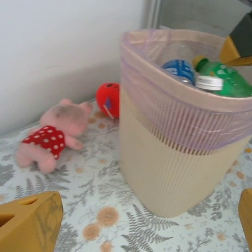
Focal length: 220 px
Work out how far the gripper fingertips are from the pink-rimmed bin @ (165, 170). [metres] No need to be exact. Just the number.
0.25
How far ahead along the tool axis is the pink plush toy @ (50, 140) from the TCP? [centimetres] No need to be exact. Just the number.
33
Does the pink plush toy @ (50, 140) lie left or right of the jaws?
left
